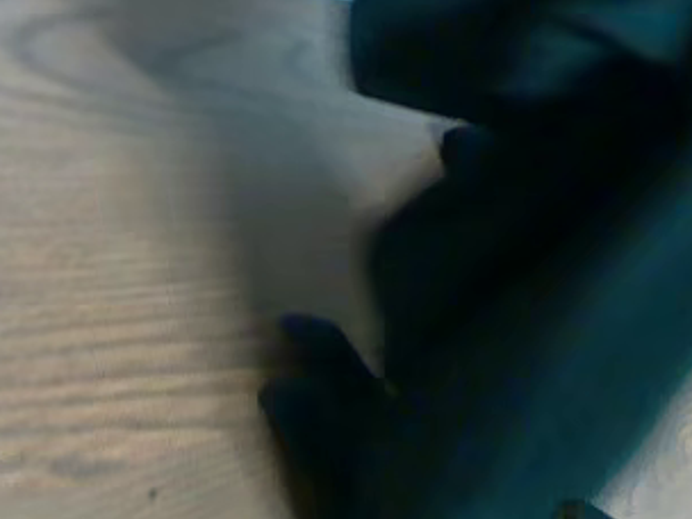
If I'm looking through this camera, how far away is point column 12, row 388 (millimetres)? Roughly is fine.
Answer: 325
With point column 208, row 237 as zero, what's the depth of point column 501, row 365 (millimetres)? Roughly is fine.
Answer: -137
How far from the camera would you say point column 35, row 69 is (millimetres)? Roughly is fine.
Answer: 415
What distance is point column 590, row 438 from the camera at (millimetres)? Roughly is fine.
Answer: 311
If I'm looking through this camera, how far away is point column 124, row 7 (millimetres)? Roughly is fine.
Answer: 493
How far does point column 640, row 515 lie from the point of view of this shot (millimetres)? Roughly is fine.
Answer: 696
